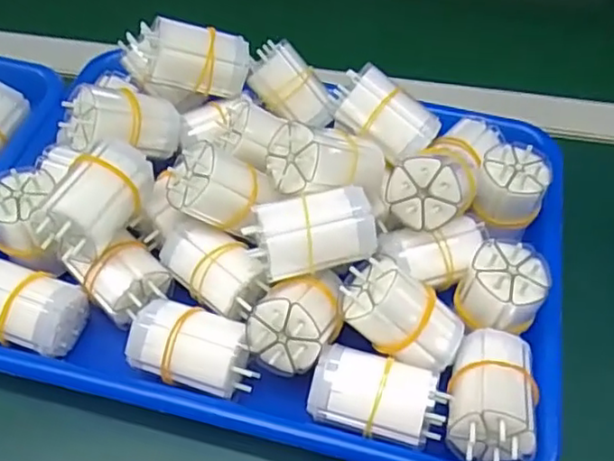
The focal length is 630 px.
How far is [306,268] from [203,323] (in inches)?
2.27

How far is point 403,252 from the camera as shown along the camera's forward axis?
1.113 ft

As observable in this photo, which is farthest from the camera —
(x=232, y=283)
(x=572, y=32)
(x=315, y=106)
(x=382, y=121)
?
(x=572, y=32)

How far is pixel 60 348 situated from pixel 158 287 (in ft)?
0.191

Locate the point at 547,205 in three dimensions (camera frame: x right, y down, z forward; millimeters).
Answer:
(145, -15, 379)

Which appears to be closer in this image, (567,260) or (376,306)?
(376,306)

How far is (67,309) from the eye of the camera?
32.6 cm

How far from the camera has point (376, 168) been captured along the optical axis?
0.359 m

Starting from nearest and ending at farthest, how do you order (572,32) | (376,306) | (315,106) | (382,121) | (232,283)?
(376,306) < (232,283) < (382,121) < (315,106) < (572,32)

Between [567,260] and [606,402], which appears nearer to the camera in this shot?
[606,402]

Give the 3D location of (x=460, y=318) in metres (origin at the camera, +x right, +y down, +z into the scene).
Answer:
(0.080, 0.046, 0.327)

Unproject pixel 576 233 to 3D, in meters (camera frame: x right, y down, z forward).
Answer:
(0.185, 0.002, 0.431)

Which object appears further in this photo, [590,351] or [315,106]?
[315,106]

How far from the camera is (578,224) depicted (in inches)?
17.34

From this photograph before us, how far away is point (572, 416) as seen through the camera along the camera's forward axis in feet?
1.107

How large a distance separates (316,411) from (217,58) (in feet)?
0.716

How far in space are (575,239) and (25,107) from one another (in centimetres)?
37.9

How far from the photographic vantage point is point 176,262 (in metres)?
0.348

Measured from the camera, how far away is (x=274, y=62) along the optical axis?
39.9 cm

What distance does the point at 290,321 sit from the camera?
299 mm

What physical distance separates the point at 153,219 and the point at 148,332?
0.071 meters

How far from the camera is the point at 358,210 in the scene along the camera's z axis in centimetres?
31.0

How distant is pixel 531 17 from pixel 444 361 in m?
1.070
